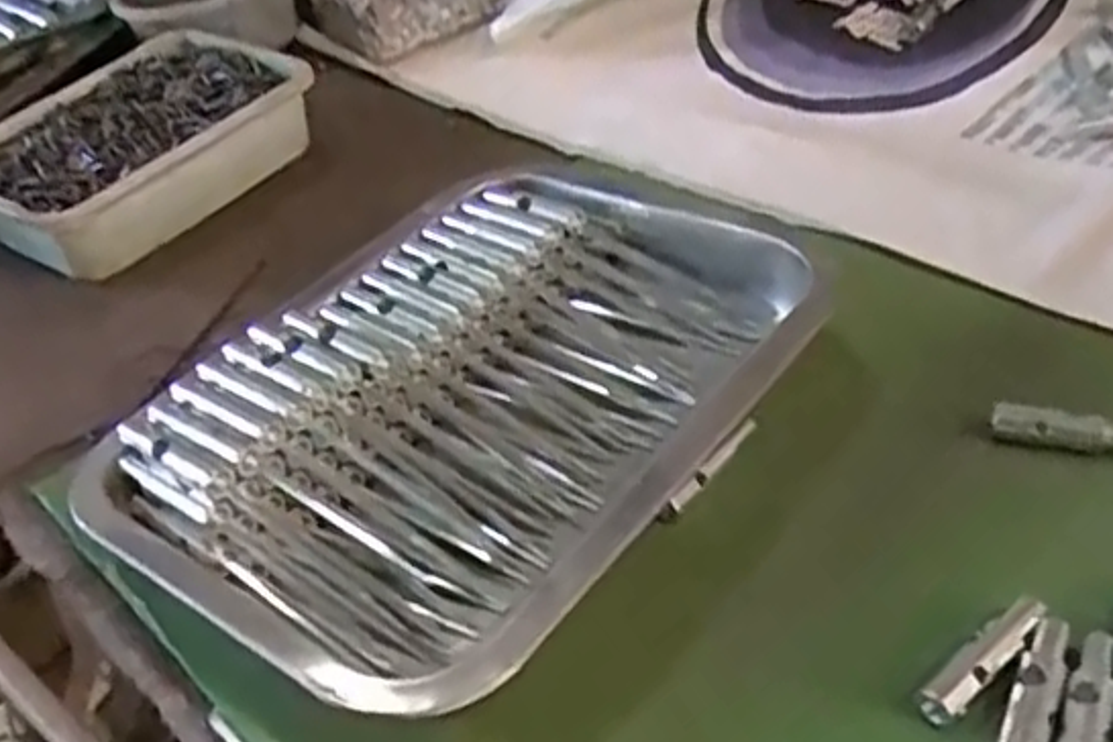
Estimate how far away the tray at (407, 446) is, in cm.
42.9
